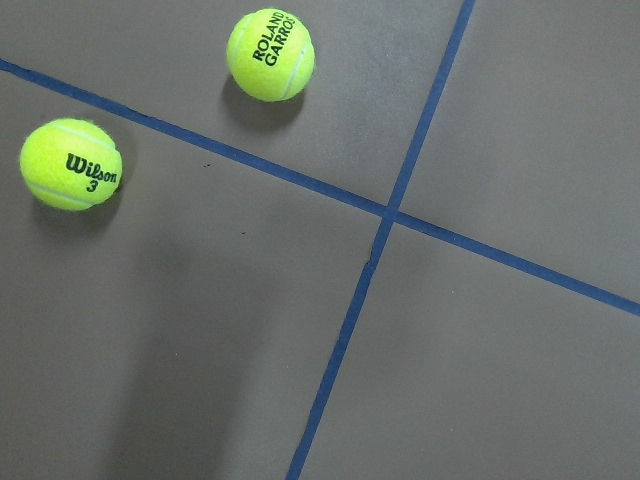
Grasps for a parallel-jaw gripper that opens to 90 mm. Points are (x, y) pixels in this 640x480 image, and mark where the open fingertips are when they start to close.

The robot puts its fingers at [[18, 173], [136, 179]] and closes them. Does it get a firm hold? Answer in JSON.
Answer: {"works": true}

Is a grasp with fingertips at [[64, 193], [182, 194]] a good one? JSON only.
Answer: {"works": false, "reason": "finger_hits_object"}

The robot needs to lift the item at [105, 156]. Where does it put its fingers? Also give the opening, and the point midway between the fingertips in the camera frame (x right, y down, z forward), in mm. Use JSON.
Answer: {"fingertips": [[49, 219], [107, 117]], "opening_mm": 89, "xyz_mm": [-185, -54, 352]}

